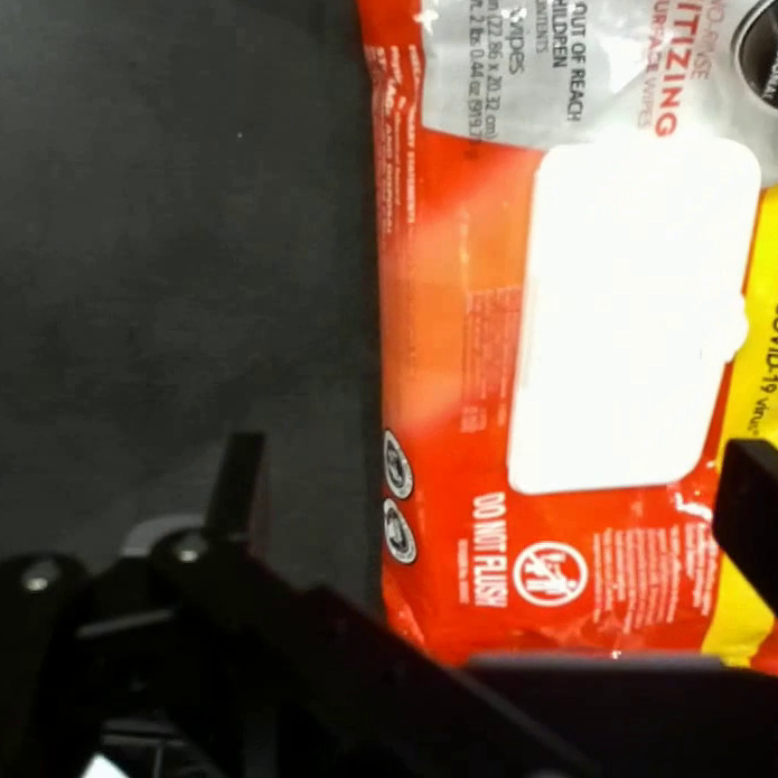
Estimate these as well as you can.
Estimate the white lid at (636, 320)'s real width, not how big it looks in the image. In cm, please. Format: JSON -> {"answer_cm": 6.5}
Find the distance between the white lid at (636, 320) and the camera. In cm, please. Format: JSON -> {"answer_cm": 23.3}
